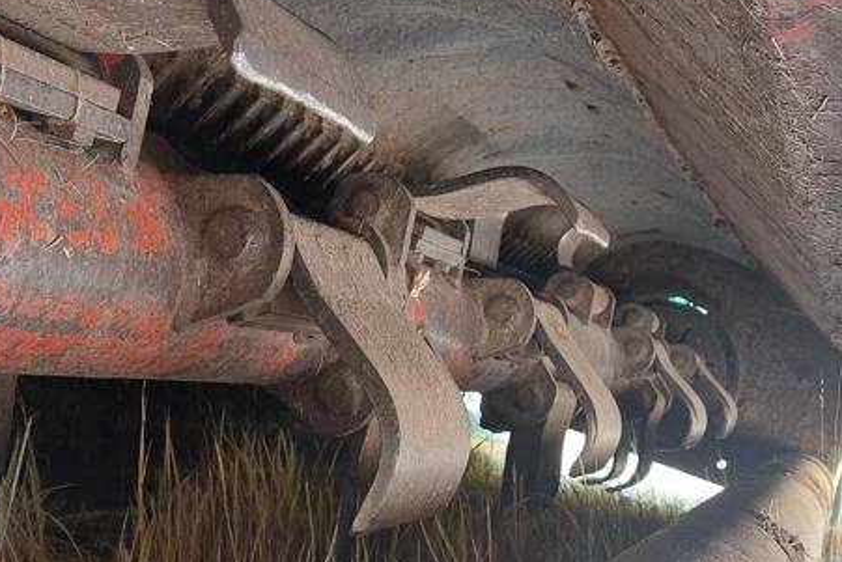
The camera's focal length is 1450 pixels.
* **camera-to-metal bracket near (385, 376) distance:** 68.9 centimeters
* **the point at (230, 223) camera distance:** 66.9 centimeters
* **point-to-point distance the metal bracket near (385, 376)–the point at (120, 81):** 18.0 centimeters
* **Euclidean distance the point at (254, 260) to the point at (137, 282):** 6.0 centimeters
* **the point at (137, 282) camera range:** 63.0 centimeters
